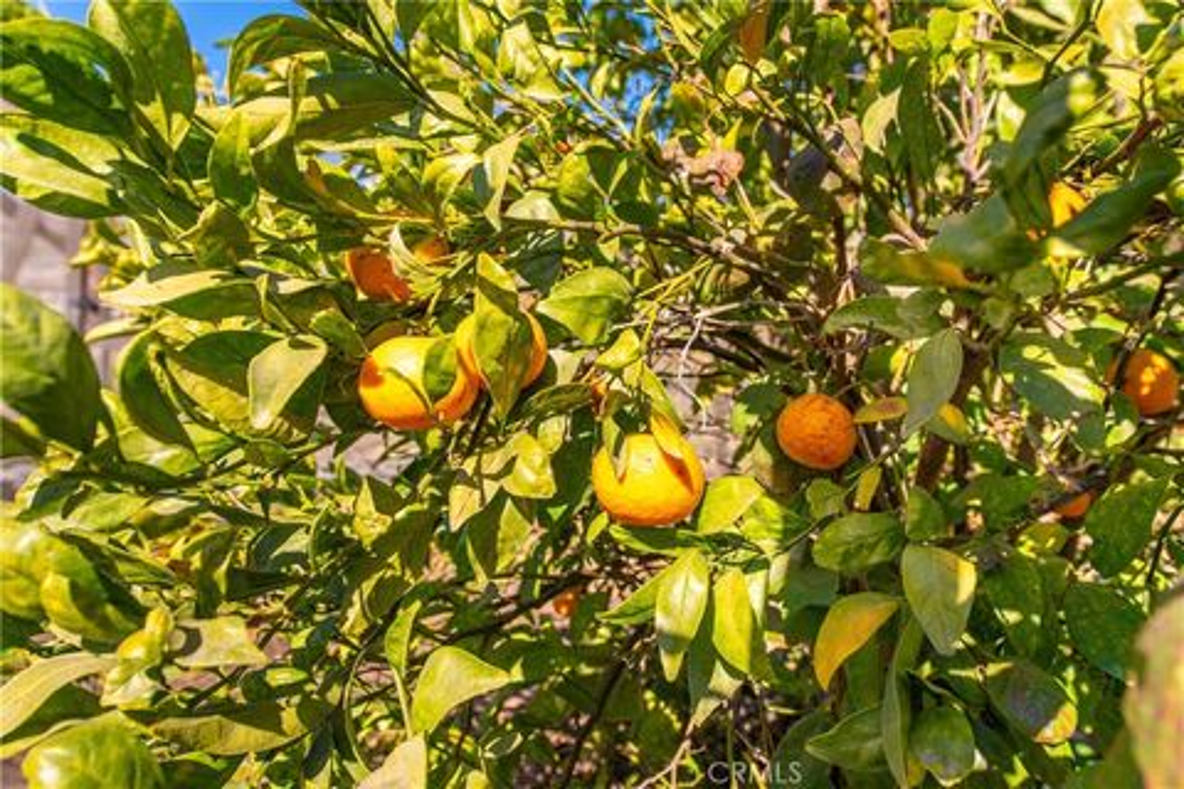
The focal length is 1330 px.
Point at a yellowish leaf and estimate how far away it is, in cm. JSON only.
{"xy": [849, 629], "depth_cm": 77.3}
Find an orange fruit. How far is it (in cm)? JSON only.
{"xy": [408, 385], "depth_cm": 72.6}
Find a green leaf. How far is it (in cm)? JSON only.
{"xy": [326, 107], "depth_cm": 73.7}
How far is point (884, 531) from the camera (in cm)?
79.5
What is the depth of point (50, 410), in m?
0.590
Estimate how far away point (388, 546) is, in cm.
80.2
